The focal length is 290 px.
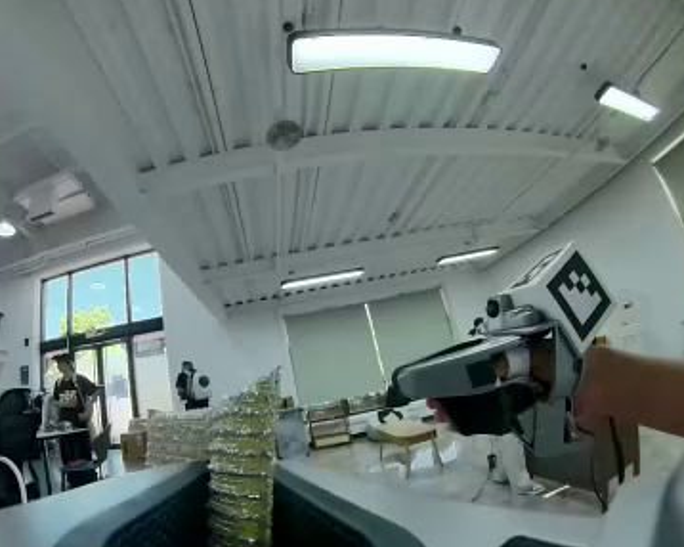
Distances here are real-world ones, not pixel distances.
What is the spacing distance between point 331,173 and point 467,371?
98.28 inches

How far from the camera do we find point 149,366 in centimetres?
457.9

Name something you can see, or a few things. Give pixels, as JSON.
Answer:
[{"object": "scrubber", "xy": [243, 540]}]

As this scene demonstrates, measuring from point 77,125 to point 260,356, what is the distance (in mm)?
4628

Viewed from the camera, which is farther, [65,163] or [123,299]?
[123,299]

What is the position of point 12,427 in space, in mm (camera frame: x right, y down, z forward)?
(-1873, 887, 791)

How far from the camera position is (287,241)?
11.357 ft

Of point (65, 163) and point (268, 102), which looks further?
point (65, 163)

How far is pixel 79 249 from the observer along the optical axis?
454.4 centimetres

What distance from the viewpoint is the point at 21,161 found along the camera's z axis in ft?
9.937

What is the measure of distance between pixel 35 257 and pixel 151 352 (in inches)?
142.20

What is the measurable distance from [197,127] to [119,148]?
0.511 m

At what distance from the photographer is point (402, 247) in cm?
423.6

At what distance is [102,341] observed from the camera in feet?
14.556

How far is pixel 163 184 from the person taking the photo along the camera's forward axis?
1.714 meters

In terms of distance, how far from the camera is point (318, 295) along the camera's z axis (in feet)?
18.727

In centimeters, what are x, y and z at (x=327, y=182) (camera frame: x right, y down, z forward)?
(-10.4, -81.7, 264.5)
